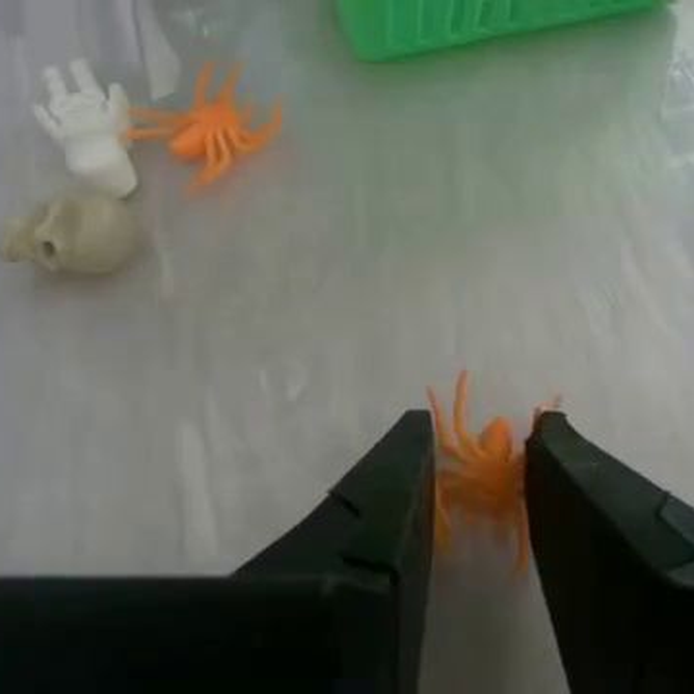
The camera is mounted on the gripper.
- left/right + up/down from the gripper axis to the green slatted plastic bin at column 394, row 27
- 1.9 centimeters to the left, then 7.3 centimeters up
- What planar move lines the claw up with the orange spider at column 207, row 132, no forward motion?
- 6.0 centimeters to the left, then 5.1 centimeters up
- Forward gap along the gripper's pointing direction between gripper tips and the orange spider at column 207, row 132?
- 5.0 centimeters
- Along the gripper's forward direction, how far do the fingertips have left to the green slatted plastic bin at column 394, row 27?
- 5.8 centimeters
